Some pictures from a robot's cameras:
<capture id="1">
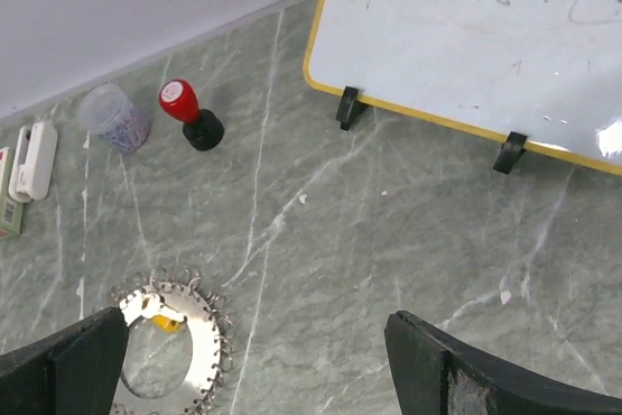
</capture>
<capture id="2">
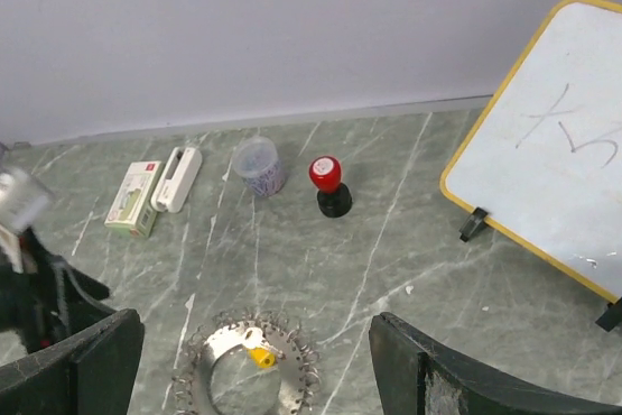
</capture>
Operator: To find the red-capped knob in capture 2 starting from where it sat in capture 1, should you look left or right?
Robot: right
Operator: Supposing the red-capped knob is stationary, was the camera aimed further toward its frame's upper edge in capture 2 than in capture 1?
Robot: yes
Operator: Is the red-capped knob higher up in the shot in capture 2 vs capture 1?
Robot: no
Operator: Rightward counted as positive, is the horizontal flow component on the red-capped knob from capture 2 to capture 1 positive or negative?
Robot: negative
